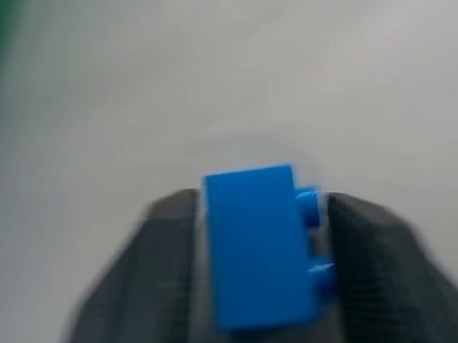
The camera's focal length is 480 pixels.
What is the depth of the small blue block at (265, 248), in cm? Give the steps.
True size ≈ 3.3 cm
Edge pixels: (259, 169), (271, 326)
Apparent size = sqrt((271 - 259)^2 + (326 - 169)^2) = 157 px
Depth = focal length * true size / apparent size = 480 * 3.3 / 157 = 10.1 cm
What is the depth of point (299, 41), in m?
0.13
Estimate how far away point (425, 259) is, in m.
0.07
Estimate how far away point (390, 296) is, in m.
0.07
